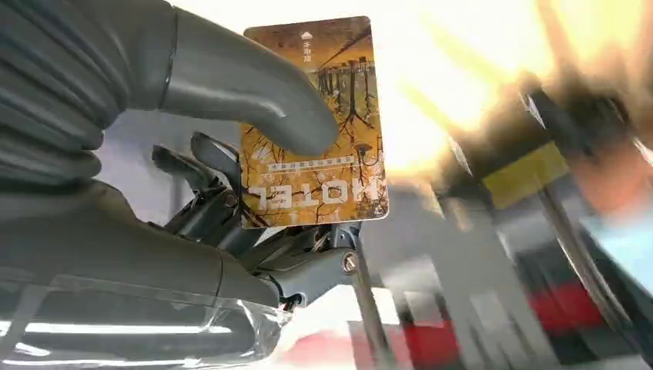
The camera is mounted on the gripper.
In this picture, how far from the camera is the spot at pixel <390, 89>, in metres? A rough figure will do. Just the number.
0.28

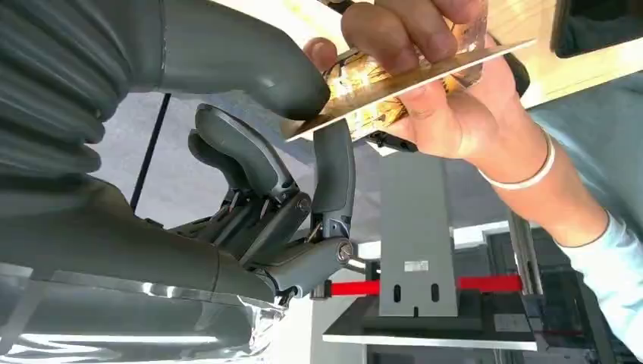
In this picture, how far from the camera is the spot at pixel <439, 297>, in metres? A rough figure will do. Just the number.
0.81

